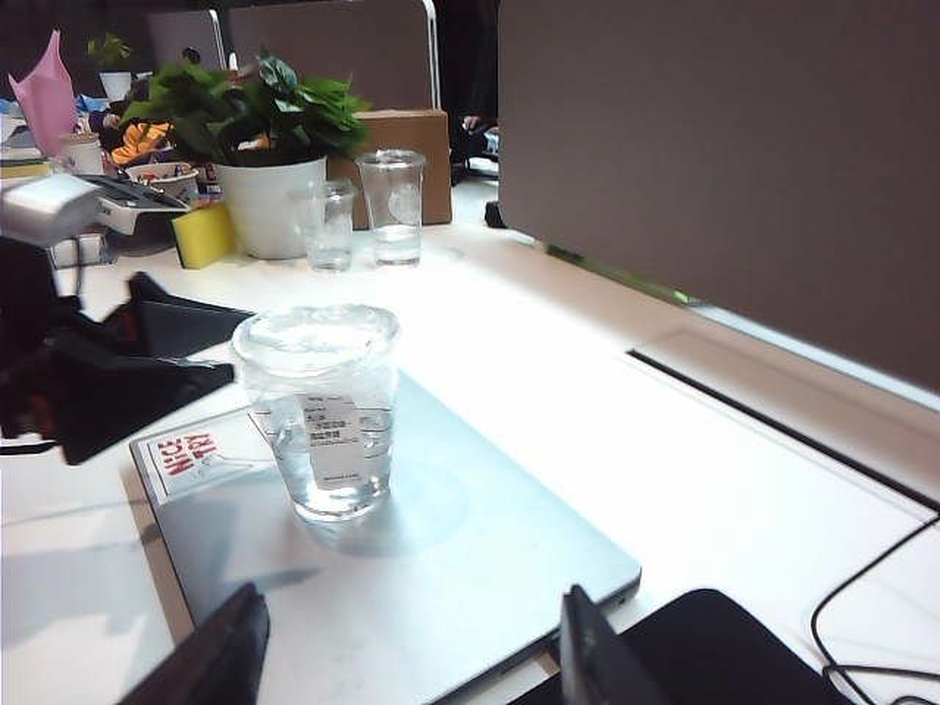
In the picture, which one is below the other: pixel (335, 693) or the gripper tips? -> pixel (335, 693)
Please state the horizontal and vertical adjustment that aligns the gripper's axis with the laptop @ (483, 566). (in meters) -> right: 0.01 meters, down: 0.23 meters
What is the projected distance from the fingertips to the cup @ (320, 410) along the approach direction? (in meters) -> 0.24 meters
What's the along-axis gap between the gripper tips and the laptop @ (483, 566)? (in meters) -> 0.20 meters
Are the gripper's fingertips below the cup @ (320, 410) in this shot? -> yes
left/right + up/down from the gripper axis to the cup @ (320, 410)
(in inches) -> left: 3 inches, down: 6 inches
